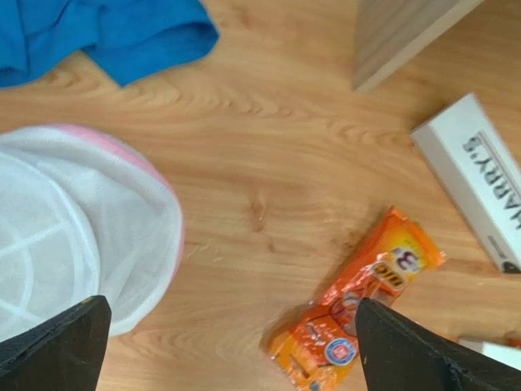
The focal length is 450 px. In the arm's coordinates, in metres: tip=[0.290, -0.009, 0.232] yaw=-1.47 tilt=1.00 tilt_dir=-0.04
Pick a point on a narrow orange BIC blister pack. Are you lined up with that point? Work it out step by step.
Narrow orange BIC blister pack: pixel (314, 347)
Spot straight below the gripper: (174, 301)
Offset right in the picture ≈ 0.115 m
Offset up in the picture ≈ -0.037 m
Picture right, in the arm's axes = (cos(yaw), sin(yaw)) = (cos(-1.47), sin(-1.47)) = (0.101, -0.995)
Picture up, in the arm's axes = (-sin(yaw), cos(yaw)) = (0.995, 0.101)
Move = offset right * picture right + offset up * picture up = 0.115 * (0.101, -0.995) + (-0.037) * (0.995, 0.101) = (-0.025, -0.118) m
Target = tip + move = (0.290, -0.009) + (-0.025, -0.118) = (0.265, -0.127) m
Distance to move = sqrt((-0.025)^2 + (-0.118)^2) = 0.121 m
Lined up (within 0.02 m)? 0.121 >= 0.02, so no
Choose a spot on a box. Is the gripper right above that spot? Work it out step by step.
Box: pixel (461, 144)
Spot straight below the gripper: (174, 301)
Offset right in the picture ≈ 0.252 m
Offset up in the picture ≈ 0.144 m
Picture right, in the arm's axes = (cos(yaw), sin(yaw)) = (cos(-1.47), sin(-1.47)) = (0.101, -0.995)
Picture up, in the arm's axes = (-sin(yaw), cos(yaw)) = (0.995, 0.101)
Move = offset right * picture right + offset up * picture up = 0.252 * (0.101, -0.995) + 0.144 * (0.995, 0.101) = (0.169, -0.236) m
Target = tip + move = (0.290, -0.009) + (0.169, -0.236) = (0.459, -0.245) m
Distance to move = sqrt(0.169^2 + (-0.236)^2) = 0.290 m
Lined up (within 0.02 m)? 0.290 >= 0.02, so no
